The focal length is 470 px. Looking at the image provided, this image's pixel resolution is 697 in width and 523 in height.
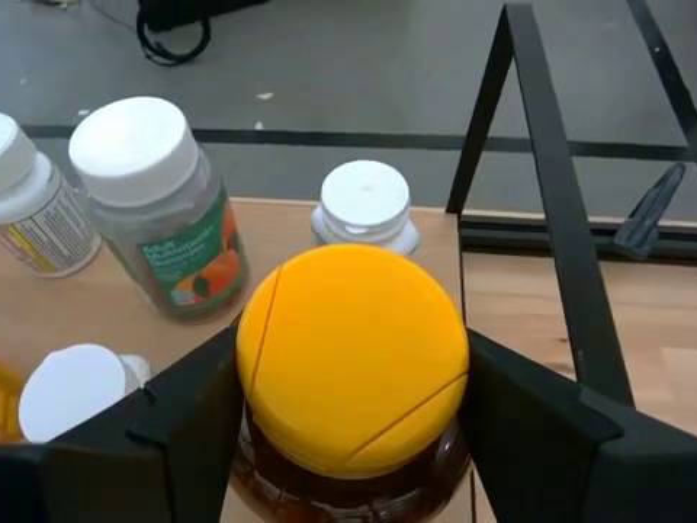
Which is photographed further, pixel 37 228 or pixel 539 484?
pixel 37 228

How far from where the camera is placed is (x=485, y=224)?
343 mm

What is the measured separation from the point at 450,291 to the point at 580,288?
16.0cm

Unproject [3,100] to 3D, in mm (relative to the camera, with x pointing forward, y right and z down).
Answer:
(1845, -1446, -675)

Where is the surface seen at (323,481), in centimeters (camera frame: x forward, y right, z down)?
(9.2, -0.5, 4.3)

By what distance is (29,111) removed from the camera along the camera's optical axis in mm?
1802

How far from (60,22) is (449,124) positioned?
1.921 meters

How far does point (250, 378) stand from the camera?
87mm

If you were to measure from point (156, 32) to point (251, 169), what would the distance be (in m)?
0.947

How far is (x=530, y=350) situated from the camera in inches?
12.11

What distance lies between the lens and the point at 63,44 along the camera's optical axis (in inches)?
80.59

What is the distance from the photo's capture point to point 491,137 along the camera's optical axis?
5.320 feet

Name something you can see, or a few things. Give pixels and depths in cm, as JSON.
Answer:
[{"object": "amber-yellow bottle", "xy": [352, 381], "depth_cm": 8.7}]

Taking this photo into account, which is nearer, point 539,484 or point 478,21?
point 539,484

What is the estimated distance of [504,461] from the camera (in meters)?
0.083

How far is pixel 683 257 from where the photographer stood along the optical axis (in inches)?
13.46

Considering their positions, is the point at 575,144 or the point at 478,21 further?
the point at 478,21

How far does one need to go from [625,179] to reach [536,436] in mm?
1686
